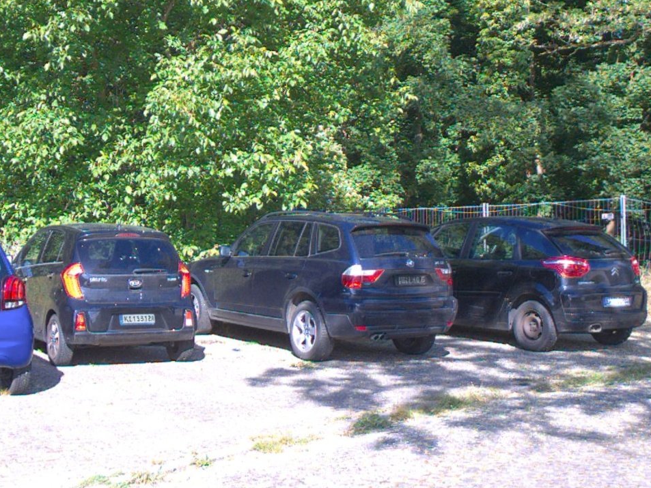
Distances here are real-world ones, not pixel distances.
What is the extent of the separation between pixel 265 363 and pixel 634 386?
3.94 metres

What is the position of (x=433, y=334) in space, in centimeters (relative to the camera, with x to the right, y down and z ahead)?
(130, 105, 1360)

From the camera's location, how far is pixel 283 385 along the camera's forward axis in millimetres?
10916

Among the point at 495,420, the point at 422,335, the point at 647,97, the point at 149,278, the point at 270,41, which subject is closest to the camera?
the point at 495,420

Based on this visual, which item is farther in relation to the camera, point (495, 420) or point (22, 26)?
point (22, 26)

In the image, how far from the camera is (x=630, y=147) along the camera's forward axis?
3730 cm

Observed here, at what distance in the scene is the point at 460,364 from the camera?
1292cm

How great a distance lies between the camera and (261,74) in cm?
1966

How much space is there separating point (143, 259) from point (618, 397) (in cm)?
561

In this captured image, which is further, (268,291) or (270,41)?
(270,41)

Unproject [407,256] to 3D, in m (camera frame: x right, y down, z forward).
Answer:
(0.92, 0.13, 12.67)

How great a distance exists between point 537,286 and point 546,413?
4.90 metres

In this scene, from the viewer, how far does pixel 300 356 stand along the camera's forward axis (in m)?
13.1

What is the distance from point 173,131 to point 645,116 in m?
24.0

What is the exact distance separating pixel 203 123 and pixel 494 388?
9350mm

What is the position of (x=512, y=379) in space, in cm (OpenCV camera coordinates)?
(196, 136, 1190)

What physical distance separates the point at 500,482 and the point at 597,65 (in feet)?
118

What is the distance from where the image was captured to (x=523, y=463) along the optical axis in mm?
7563

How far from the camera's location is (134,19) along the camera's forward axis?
24.0m

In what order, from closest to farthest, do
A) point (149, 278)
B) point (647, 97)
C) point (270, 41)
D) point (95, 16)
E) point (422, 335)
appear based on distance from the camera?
point (149, 278) → point (422, 335) → point (95, 16) → point (270, 41) → point (647, 97)

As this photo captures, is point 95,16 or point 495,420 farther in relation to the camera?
point 95,16

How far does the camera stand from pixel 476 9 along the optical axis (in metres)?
44.2

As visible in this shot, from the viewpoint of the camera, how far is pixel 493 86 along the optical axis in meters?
39.1
